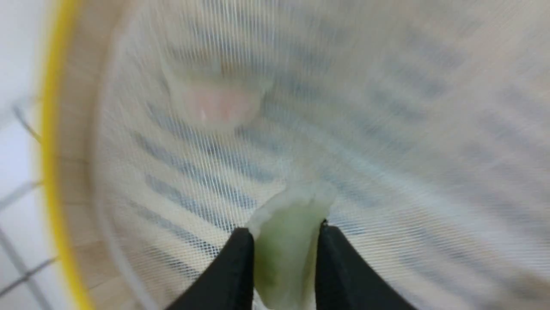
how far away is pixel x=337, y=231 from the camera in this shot 11.2 centimeters.
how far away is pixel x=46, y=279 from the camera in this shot 19.9 centimeters.
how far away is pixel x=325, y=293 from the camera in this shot 10.3 centimeters.
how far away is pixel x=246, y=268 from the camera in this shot 9.7 centimeters.
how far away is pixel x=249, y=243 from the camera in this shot 10.4 centimeters.
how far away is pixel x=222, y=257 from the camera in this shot 9.5 centimeters.
